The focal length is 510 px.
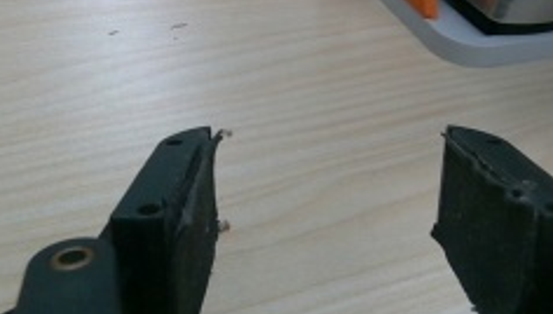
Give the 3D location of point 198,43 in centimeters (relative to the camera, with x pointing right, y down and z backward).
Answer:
(-3.9, -5.7, -25.4)

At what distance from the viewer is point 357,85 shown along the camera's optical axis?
23.5 centimetres

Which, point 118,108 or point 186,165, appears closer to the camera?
point 186,165

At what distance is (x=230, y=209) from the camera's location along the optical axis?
178 millimetres

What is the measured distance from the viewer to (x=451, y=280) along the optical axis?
16.2 centimetres

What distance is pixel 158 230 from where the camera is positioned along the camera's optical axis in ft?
0.237

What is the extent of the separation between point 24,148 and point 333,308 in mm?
129

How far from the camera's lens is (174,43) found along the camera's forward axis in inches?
9.96

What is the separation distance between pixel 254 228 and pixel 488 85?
0.464 ft

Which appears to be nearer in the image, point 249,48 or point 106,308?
point 106,308

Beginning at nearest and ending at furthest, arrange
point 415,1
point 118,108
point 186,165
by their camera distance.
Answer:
point 186,165 → point 118,108 → point 415,1

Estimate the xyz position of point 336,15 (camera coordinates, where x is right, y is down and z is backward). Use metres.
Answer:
(0.034, -0.080, -0.282)

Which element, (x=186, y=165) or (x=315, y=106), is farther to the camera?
(x=315, y=106)

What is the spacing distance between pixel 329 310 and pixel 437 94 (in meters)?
0.124

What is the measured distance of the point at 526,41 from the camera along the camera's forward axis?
250 mm

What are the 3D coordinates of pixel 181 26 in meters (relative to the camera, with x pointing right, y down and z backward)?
(-0.050, -0.068, -0.264)

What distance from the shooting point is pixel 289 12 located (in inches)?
11.09

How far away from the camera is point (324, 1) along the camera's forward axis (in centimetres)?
29.3

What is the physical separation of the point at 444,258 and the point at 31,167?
5.86 inches

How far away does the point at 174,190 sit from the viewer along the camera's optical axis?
3.15 inches

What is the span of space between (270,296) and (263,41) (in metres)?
0.145

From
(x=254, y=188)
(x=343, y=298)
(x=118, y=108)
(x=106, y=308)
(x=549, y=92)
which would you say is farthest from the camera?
(x=549, y=92)

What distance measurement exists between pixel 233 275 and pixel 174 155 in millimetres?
78
